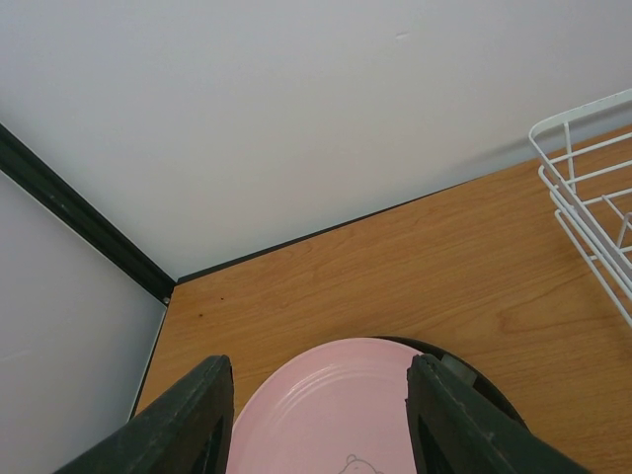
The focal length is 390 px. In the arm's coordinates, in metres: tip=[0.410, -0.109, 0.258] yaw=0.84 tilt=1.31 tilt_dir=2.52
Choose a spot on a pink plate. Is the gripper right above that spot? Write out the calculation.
Pink plate: pixel (328, 414)
Going straight down, the gripper lands: below the image
Gap right in the image: about -0.077 m
Gap up in the image: about 0.088 m
Image right, in the arm's axes = (cos(yaw), sin(yaw)) = (cos(0.84), sin(0.84)) = (0.667, 0.745)
Image up, in the arm's axes = (-sin(yaw), cos(yaw)) = (-0.745, 0.667)
Move = gap right * image right + gap up * image up = -0.077 * (0.667, 0.745) + 0.088 * (-0.745, 0.667) = (-0.117, 0.001) m
New position = tip + move = (0.410, -0.109) + (-0.117, 0.001) = (0.293, -0.108) m
Length of the move = sqrt((-0.117)^2 + 0.001^2) = 0.117 m
Lined up (within 0.02 m)? 0.117 >= 0.02, so no
